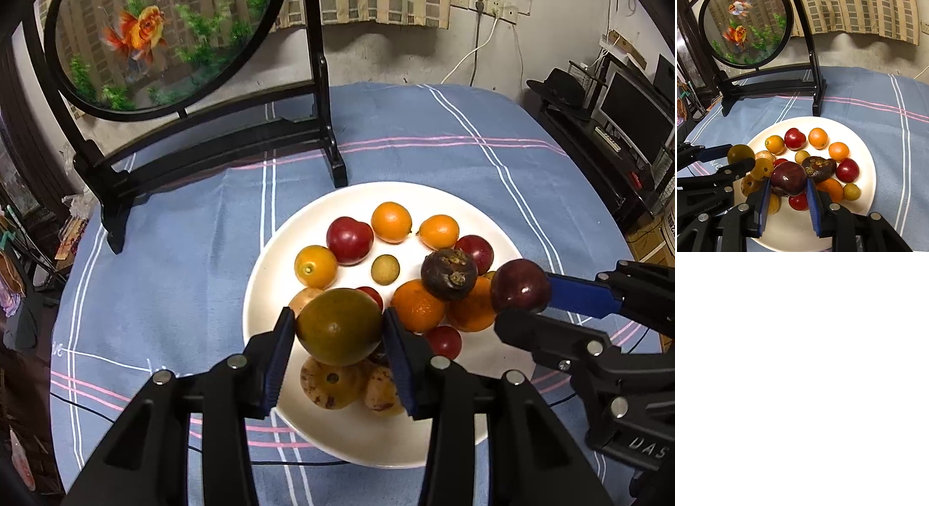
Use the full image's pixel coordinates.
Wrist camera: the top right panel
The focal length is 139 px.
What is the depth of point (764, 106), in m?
0.41
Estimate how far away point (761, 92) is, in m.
0.43
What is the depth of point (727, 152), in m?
0.18
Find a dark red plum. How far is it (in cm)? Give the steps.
Position in the image: (789, 178)
Edge pixels: (783, 191), (798, 164)
Apparent size = sqrt((798 - 783)**2 + (191 - 164)**2) = 31 px
Actual size ~ 2.6 cm
Distance = focal length * actual size / apparent size = 139 * 2.6 / 31 = 11.7 cm
